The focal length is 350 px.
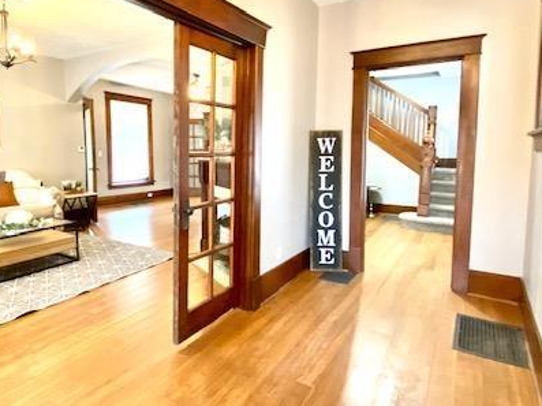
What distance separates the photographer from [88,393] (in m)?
1.90

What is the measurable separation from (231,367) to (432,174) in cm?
578

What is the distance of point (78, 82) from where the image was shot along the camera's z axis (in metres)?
5.63

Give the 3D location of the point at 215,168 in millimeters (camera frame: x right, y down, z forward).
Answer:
(-431, -263, 2593)

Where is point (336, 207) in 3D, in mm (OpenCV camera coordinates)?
(625, 23, 3643)

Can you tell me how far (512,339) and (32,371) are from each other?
3.12 meters

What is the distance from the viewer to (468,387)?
216 cm

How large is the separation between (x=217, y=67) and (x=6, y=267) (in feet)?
10.1

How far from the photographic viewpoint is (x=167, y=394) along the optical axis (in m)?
1.93

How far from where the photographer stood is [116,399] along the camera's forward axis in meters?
1.87

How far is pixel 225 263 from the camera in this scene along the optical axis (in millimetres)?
2846

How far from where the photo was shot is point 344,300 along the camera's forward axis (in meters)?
3.25

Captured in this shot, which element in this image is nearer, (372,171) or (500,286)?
(500,286)

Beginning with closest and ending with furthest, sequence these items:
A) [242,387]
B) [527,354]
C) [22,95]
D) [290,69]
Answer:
[242,387] < [527,354] < [290,69] < [22,95]

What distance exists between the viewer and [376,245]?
506cm

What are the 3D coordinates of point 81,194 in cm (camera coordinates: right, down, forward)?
(-321, -15, 565)

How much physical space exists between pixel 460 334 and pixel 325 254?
1.32 meters

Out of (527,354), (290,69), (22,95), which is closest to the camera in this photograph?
(527,354)

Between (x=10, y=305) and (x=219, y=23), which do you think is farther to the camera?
(x=10, y=305)

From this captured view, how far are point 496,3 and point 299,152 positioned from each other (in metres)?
2.04

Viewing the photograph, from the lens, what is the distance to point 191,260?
2.41 m

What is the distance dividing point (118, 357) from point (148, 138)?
22.6ft

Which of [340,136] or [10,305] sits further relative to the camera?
[340,136]
